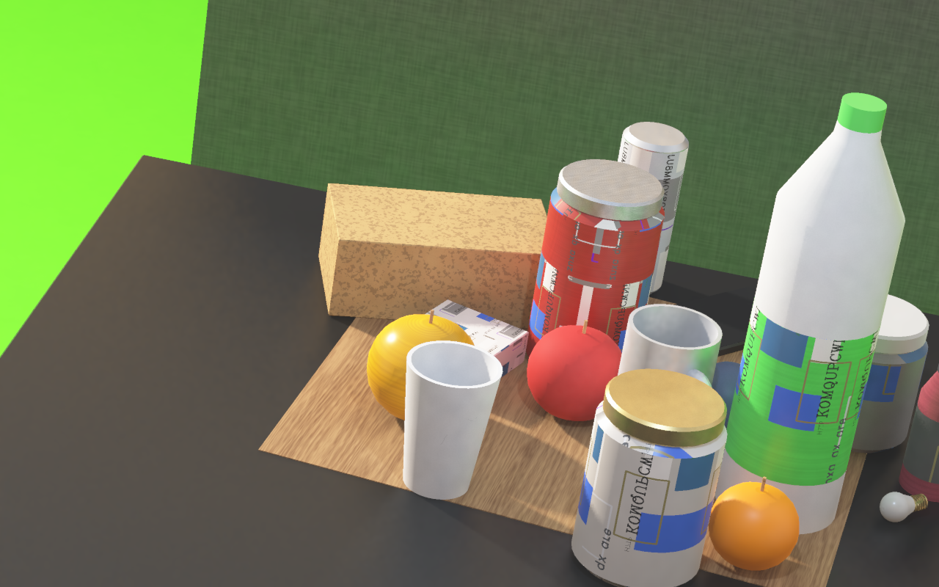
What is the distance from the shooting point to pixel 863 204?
182.7 centimetres

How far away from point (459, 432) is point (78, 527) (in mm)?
265

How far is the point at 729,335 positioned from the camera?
217.2 cm

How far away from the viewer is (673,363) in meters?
1.922

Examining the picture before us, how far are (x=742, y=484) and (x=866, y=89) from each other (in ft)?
2.262

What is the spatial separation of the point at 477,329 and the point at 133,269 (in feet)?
0.915

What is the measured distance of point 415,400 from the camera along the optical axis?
1873 mm

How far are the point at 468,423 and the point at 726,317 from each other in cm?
39.2

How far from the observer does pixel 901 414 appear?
2040 millimetres

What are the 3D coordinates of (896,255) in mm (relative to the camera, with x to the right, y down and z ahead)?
(287, -25, 1861)

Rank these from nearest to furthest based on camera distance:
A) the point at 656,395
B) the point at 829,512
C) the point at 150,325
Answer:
the point at 656,395, the point at 829,512, the point at 150,325

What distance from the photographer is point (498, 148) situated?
2549 mm

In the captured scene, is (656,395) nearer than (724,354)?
Yes

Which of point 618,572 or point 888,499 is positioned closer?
point 618,572

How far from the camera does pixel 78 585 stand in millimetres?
1750

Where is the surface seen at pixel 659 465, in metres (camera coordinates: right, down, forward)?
(0.123, 0.111, 1.786)

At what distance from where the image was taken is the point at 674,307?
6.475 ft
